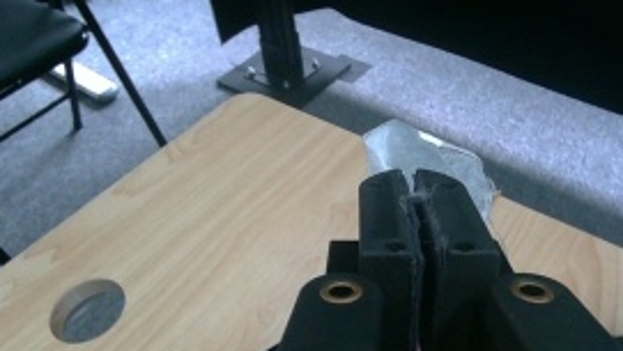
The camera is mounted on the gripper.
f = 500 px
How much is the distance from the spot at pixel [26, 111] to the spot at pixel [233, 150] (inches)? 54.6in
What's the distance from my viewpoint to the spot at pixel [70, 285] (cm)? Around 36.9cm.
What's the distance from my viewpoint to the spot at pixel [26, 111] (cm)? Approximately 158.6cm.
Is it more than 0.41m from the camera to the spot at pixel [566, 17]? yep
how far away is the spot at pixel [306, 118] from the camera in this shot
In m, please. Close to 0.477m.
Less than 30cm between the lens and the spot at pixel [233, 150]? nope
